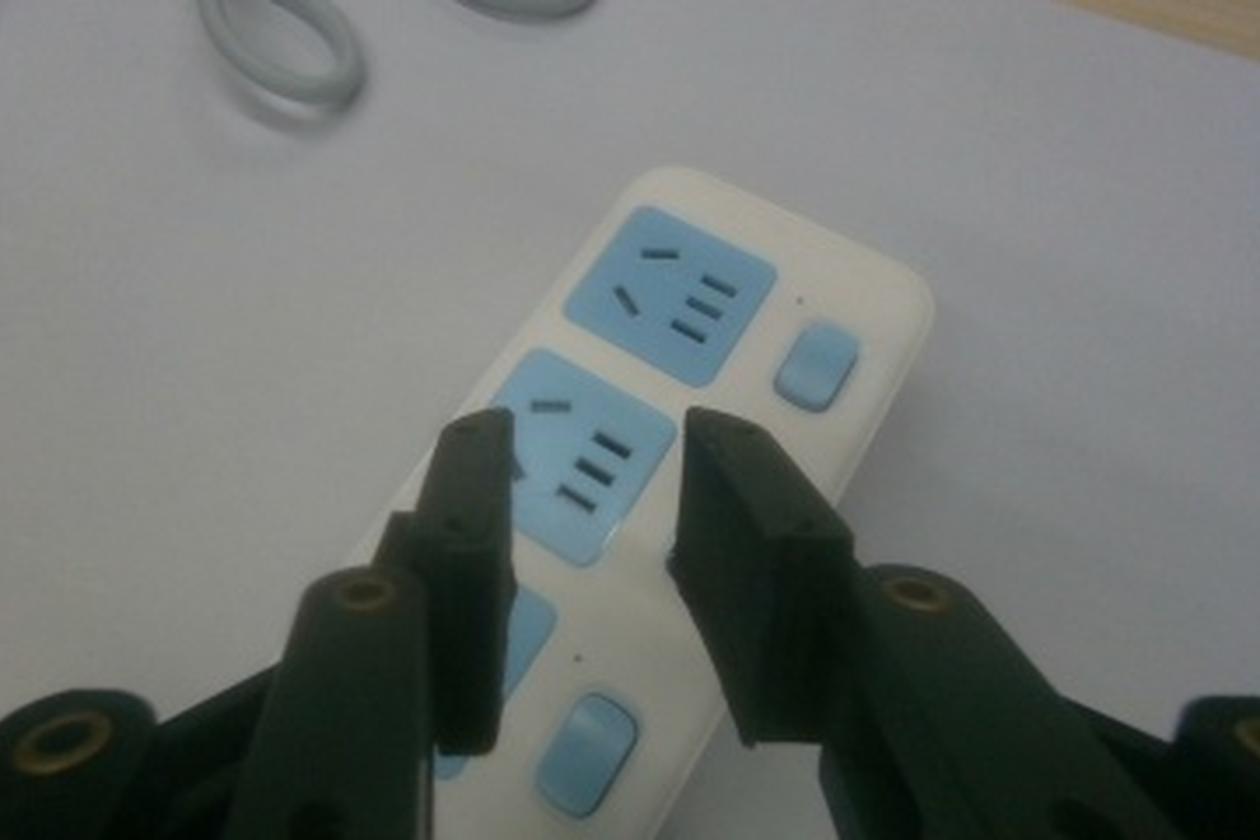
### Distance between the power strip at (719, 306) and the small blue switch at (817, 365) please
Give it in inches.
They're about 1 in apart.

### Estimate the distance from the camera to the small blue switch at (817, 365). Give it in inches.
It's roughly 6 in from the lens.

